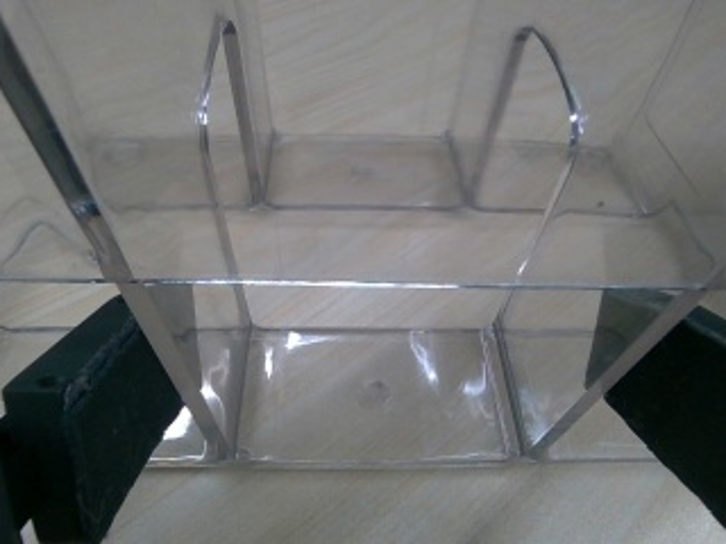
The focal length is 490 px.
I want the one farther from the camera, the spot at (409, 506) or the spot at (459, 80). The spot at (459, 80)
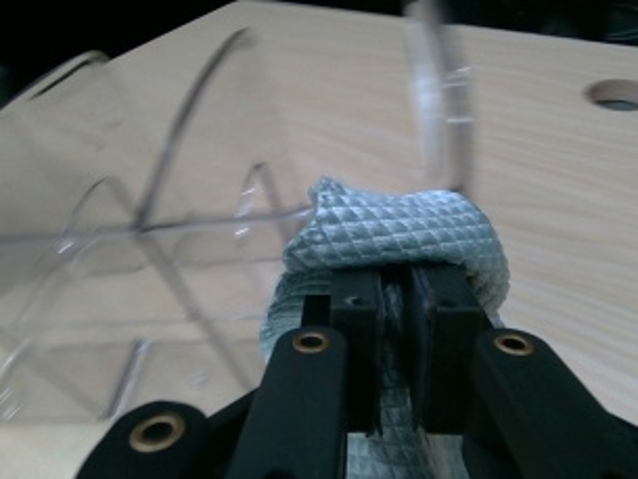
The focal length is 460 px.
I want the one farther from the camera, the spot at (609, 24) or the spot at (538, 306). The spot at (609, 24)
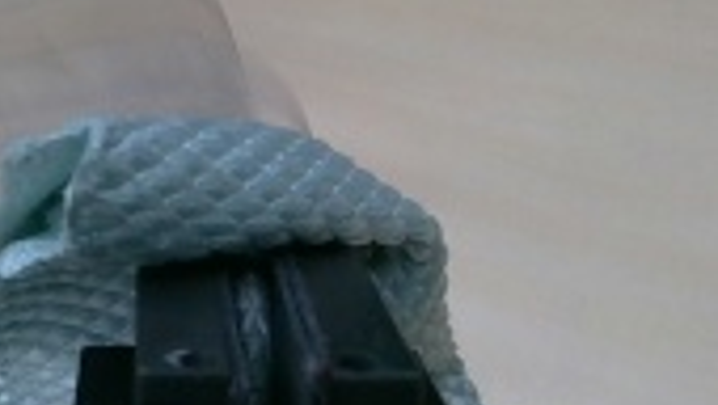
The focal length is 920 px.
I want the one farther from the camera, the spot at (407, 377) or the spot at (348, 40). The spot at (348, 40)
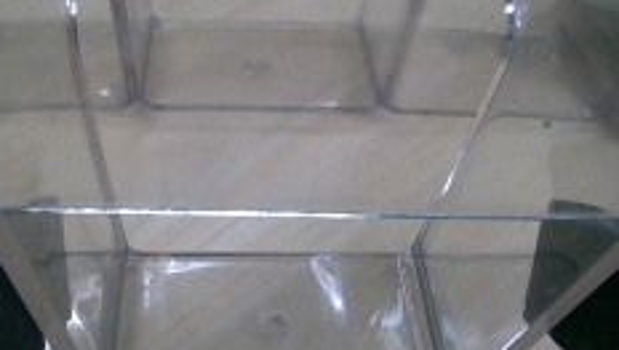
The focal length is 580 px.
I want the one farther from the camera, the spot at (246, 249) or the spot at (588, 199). The spot at (246, 249)
